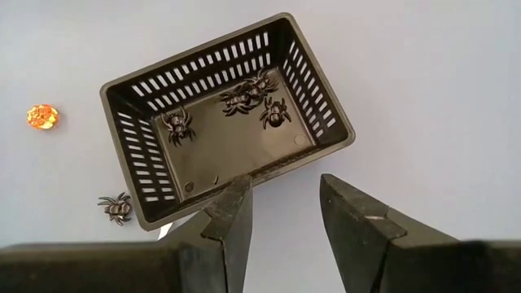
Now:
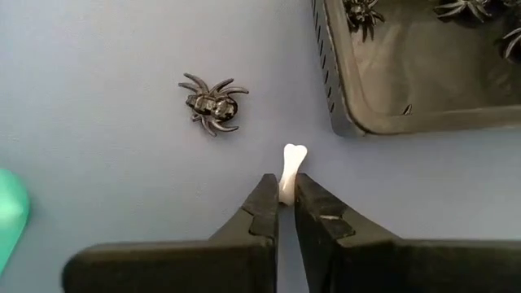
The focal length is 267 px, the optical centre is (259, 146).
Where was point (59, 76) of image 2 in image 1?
[36, 220]
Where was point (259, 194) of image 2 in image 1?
on the gripper
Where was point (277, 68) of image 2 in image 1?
hidden
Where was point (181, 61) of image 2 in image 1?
[96, 189]
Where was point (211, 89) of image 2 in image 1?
[116, 200]
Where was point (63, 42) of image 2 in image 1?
[31, 200]
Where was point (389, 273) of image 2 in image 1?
on the gripper
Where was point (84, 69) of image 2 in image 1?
[47, 211]
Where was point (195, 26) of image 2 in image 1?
[98, 166]
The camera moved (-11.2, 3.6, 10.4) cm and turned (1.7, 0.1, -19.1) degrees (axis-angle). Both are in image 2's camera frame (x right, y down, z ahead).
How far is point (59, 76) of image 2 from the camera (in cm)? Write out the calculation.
Match in image 1: (36, 220)
Lens distortion: small
With the camera's turn undone = (36, 220) rotated by (-1.7, -0.1, 19.1) degrees = (21, 151)
Parallax in y = 151 - 76 = 75 px
Pixels from centre = 151 - 146 = 5 px
Depth = (focal length · move down - pixels from centre · move ahead) / parallax = (267 · 3.6 - 5 · 10.4) / 75 = (961.2 - 52) / 75 = 909.2 / 75 = 12.1 cm
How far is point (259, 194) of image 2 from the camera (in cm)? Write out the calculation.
Match in image 1: it moves with the camera, so can't triangulate
Estimated depth ≈ 8.5 cm
